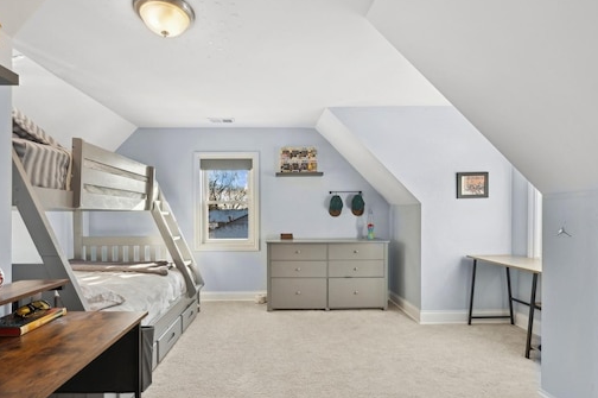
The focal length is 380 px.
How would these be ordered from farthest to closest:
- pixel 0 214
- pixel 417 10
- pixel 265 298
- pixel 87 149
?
pixel 265 298
pixel 87 149
pixel 417 10
pixel 0 214

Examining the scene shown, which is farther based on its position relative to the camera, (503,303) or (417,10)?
(503,303)

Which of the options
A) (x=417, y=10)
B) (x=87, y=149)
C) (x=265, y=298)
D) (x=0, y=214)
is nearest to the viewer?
(x=0, y=214)

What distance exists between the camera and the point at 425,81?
337 cm

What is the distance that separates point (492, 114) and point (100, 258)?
4.45m

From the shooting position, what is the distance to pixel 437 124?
4.22 m

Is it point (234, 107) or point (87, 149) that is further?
point (234, 107)

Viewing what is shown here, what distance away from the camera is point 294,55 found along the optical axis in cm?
275

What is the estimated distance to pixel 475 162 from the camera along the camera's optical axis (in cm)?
425

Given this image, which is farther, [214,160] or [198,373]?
[214,160]

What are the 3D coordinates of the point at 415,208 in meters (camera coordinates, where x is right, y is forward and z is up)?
(1.29, 4.33, -0.11)

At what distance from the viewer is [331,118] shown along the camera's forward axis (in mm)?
4220

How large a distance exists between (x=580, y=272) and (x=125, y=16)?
2853 mm

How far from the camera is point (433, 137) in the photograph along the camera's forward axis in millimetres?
4211

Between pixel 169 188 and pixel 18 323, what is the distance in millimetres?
3682

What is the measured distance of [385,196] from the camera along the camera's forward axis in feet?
16.5

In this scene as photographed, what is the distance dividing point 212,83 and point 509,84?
89.1 inches

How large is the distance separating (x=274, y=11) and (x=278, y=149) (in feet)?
9.67

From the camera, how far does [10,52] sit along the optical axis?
164 cm

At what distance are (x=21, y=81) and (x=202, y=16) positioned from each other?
1767 millimetres

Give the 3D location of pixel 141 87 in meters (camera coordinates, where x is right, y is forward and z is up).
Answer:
(-1.39, 3.33, 0.98)

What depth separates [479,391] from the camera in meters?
2.57

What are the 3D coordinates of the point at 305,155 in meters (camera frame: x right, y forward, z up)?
(0.08, 5.09, 0.58)
